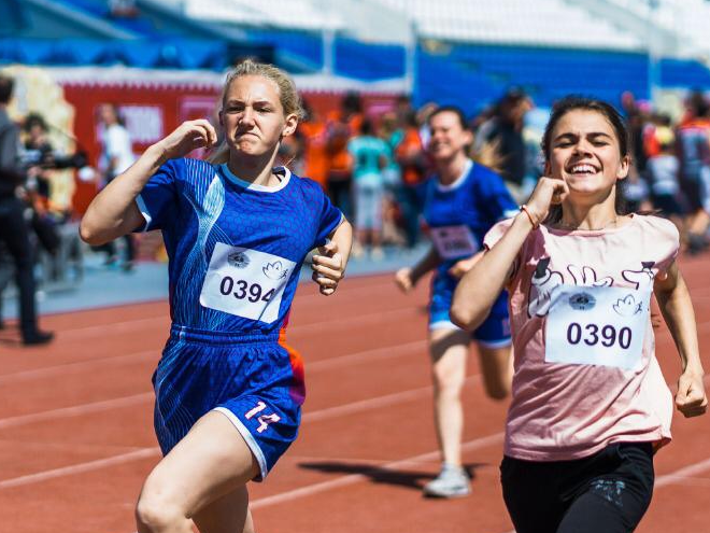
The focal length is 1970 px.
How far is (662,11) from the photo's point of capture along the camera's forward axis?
5365 centimetres

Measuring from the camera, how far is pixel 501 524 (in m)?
9.30

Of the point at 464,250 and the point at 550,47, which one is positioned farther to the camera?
the point at 550,47

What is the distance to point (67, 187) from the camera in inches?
934

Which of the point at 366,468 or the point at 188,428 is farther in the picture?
the point at 366,468

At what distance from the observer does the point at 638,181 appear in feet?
87.1

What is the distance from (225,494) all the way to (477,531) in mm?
3820

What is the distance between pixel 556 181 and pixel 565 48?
43.0 meters

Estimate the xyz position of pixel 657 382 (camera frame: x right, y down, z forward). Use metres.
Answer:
(0.77, 0.30, 5.07)

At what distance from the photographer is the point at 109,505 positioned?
956cm

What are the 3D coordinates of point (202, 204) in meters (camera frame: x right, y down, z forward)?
(-0.43, -0.18, 5.52)

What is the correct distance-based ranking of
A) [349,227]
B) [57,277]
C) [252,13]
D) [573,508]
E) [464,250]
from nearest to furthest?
[573,508]
[349,227]
[464,250]
[57,277]
[252,13]

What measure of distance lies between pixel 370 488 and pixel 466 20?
38275 mm

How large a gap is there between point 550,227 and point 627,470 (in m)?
0.66

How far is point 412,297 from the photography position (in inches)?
831

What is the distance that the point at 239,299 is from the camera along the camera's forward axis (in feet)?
17.9

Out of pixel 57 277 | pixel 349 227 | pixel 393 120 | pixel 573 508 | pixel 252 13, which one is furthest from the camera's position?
pixel 252 13

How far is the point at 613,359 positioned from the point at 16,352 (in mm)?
11340

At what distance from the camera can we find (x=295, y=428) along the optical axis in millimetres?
5537

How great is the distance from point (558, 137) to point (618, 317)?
481 millimetres

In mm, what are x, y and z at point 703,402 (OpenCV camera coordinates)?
(882, 345, 5043)

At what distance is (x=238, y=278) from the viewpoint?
215 inches

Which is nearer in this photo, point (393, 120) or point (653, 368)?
point (653, 368)
